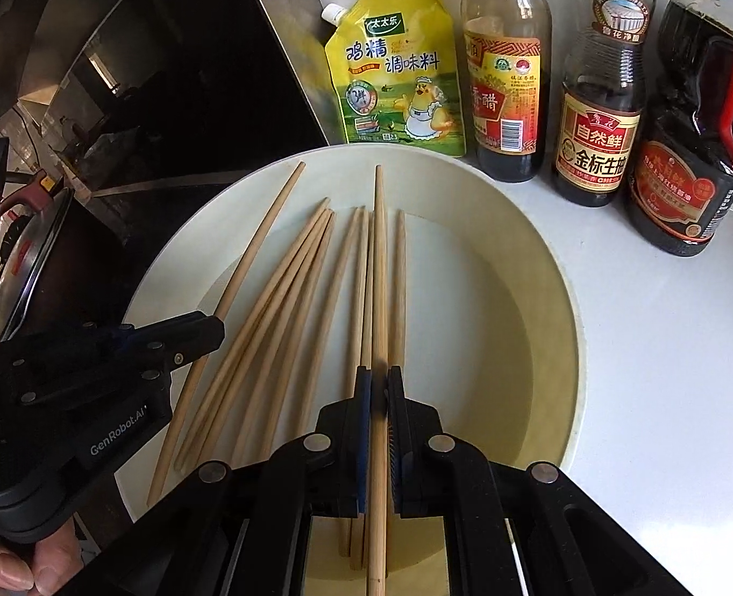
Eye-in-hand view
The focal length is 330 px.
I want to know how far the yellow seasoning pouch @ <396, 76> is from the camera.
25.1 cm
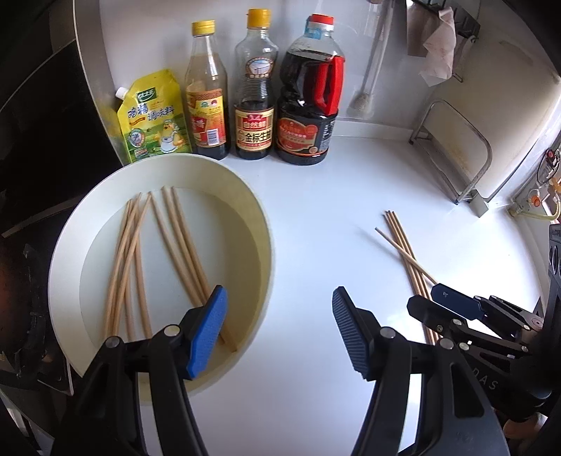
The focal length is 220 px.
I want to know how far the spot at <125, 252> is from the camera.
22.2 cm
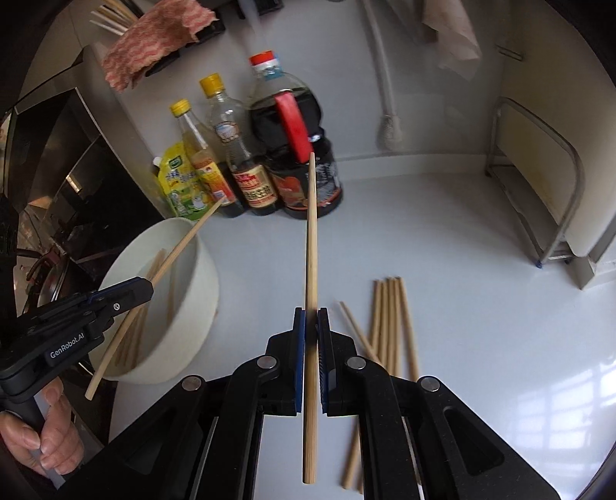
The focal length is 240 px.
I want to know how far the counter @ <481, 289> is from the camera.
22.7 cm
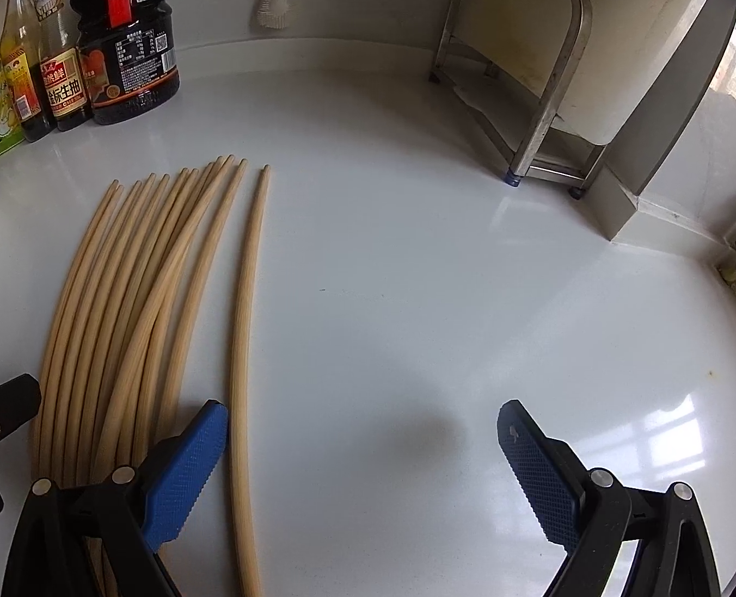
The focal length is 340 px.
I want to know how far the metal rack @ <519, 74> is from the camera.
19.4 cm
